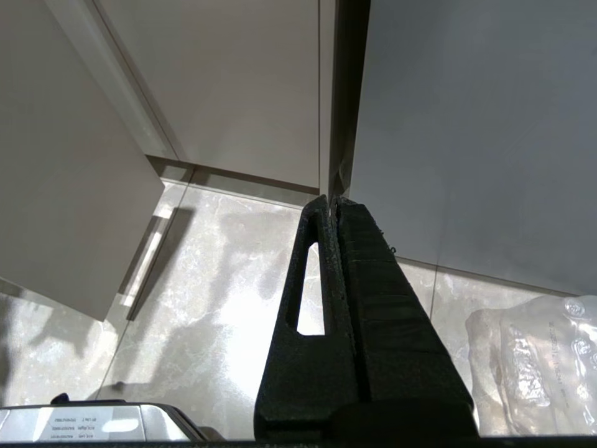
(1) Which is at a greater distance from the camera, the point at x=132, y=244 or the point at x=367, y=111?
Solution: My answer is the point at x=132, y=244.
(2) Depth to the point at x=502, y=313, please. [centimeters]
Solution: About 85.2 centimetres.
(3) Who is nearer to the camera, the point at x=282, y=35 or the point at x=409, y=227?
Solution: The point at x=282, y=35, it seems.
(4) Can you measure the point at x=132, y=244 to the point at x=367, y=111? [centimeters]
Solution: It comes to 54.0 centimetres.
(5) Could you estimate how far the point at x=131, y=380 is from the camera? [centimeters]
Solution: Approximately 80.6 centimetres.
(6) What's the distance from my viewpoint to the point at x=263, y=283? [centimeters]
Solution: Around 87.9 centimetres.
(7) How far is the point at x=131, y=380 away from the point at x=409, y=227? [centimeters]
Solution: They're about 62.4 centimetres apart.
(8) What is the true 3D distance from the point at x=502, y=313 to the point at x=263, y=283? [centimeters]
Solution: Approximately 51.6 centimetres.
